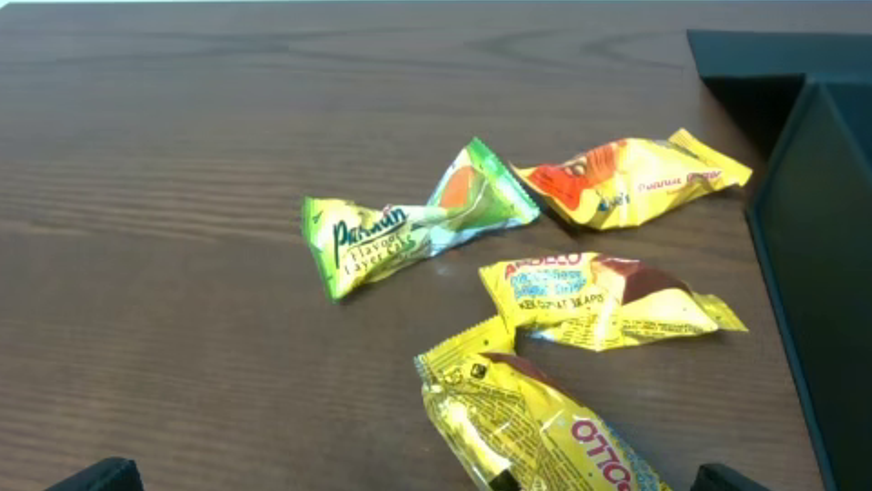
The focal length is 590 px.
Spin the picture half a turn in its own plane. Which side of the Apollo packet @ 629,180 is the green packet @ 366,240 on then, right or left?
Right
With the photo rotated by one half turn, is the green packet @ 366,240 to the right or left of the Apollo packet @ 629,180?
Right
